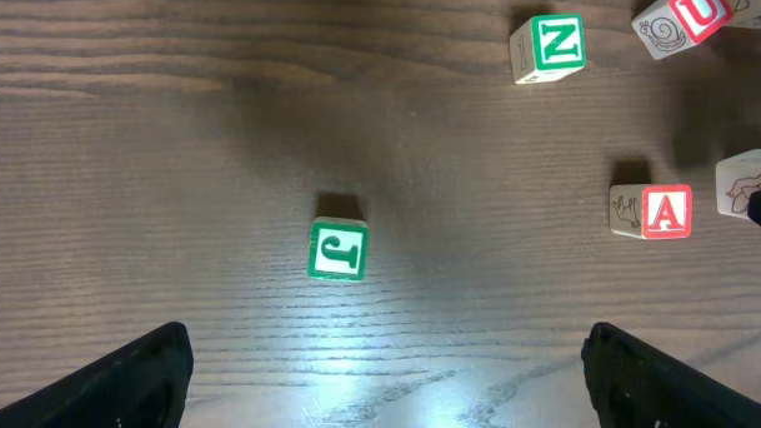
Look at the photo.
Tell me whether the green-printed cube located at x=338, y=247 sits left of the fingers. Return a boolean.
True

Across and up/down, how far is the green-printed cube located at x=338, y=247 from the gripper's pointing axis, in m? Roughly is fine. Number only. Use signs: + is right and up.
[-0.02, -0.04]

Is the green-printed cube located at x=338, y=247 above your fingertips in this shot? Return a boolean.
True

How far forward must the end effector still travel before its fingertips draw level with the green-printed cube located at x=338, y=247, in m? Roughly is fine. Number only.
0.11

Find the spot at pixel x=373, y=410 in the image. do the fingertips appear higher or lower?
Higher

